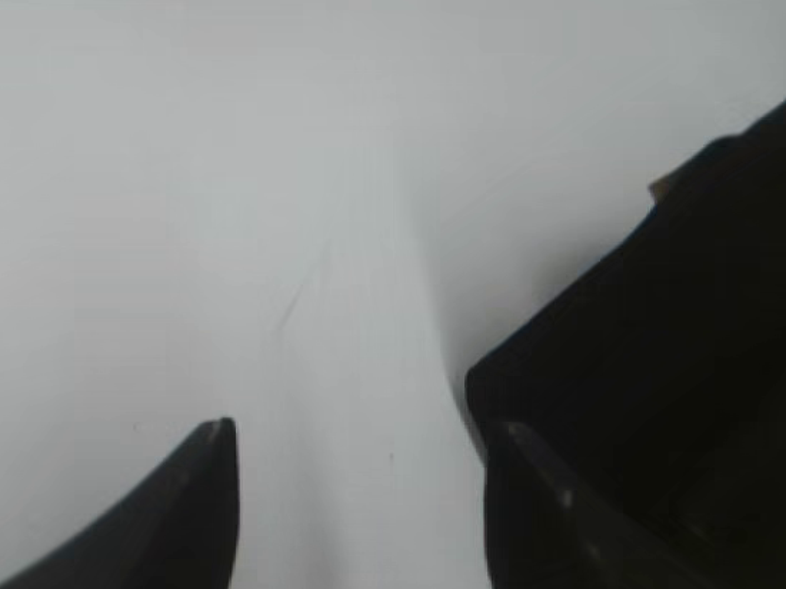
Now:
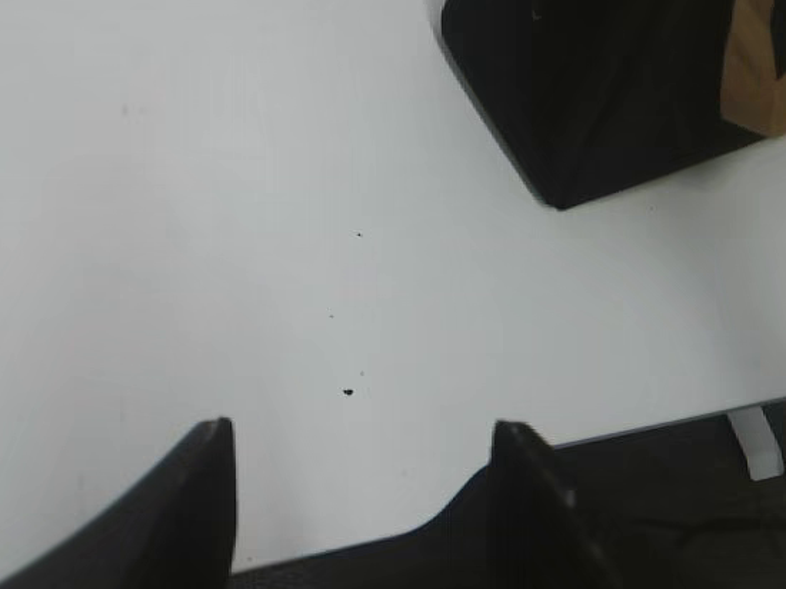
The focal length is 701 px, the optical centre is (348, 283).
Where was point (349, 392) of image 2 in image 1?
out of view
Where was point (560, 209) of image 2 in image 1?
out of view
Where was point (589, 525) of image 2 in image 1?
on the gripper
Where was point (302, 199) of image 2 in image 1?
out of view
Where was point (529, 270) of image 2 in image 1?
out of view
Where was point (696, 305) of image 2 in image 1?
out of view
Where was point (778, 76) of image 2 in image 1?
out of view
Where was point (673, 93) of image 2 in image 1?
out of view
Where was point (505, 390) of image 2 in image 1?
out of view
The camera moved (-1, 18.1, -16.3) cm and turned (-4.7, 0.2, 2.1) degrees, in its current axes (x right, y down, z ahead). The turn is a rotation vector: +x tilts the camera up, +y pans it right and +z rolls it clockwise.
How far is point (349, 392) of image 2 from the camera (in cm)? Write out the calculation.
Match in image 1: out of view, so can't triangulate
Depth ≈ 34.3 cm
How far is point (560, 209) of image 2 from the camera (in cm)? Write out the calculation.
Match in image 1: out of view, so can't triangulate
Depth ≈ 39.6 cm
